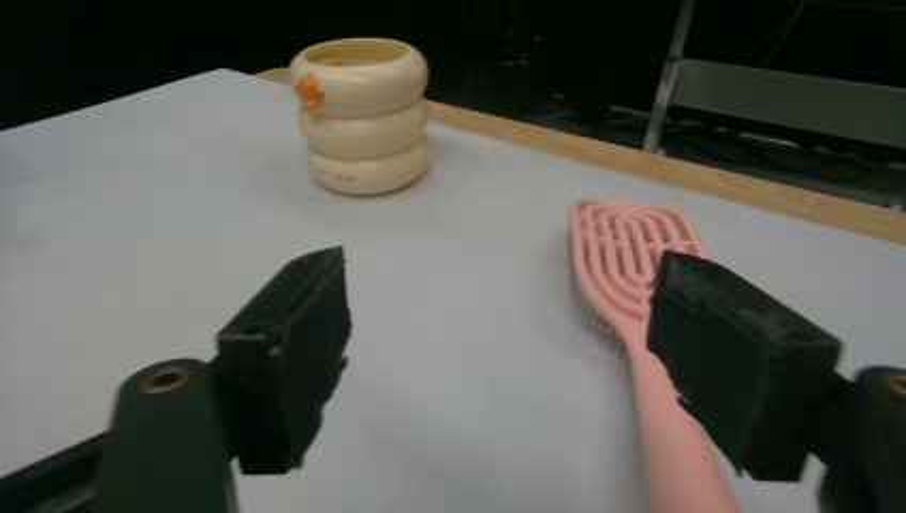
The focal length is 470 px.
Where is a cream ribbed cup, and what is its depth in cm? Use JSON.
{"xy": [360, 78], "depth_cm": 31.2}
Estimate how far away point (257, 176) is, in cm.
39.8
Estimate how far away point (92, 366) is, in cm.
23.9
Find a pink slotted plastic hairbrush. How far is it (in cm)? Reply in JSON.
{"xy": [620, 231], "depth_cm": 27.5}
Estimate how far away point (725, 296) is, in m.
0.08
